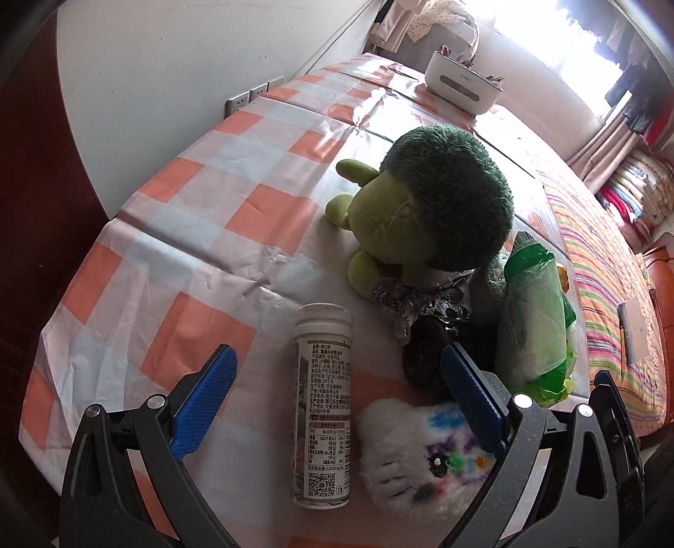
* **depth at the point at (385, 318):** 17.1 cm
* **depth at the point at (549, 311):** 9.6 cm
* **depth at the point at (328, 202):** 19.8 cm
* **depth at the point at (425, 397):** 15.0 cm
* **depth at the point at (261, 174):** 20.7 cm
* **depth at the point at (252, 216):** 18.3 cm
